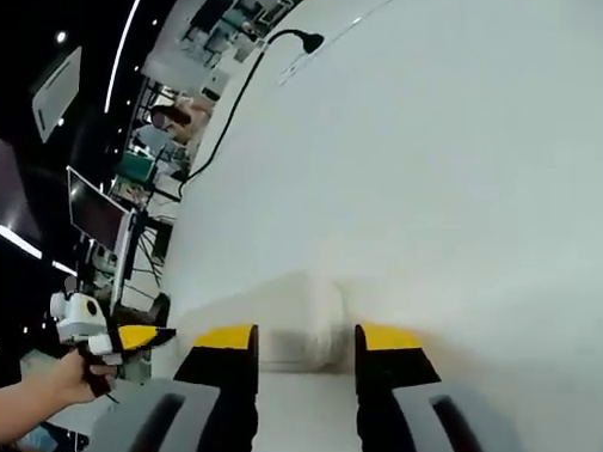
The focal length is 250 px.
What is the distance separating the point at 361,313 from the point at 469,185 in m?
0.089

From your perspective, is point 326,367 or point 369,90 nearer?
point 326,367

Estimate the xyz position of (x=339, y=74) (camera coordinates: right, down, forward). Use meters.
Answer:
(0.041, -0.162, 0.235)

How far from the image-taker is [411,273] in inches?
4.63

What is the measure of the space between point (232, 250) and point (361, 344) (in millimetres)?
217

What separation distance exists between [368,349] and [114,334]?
0.270 metres

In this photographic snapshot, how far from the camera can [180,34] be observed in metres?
4.271

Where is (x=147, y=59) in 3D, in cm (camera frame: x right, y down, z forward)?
(-391.5, -413.2, 443.0)

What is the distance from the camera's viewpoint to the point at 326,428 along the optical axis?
115 millimetres

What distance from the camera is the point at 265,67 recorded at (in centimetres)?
49.6

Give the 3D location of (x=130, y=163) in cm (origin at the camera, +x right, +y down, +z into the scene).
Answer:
(-130.2, -45.9, 155.8)

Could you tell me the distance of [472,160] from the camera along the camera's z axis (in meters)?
0.107

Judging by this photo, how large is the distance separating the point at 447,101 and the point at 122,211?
0.730 metres

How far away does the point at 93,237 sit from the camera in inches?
28.00

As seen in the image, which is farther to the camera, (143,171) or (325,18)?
(143,171)

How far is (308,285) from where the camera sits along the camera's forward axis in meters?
0.170

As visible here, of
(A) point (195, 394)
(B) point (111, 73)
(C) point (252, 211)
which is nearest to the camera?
(A) point (195, 394)

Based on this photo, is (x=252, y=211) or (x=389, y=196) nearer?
(x=389, y=196)

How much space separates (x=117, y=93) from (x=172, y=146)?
3.914 metres

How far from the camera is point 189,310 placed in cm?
33.5

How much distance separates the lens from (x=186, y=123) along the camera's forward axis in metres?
2.102

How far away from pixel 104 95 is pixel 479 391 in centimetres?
644.4

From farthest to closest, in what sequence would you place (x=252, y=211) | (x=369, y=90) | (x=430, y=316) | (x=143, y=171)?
1. (x=143, y=171)
2. (x=252, y=211)
3. (x=369, y=90)
4. (x=430, y=316)
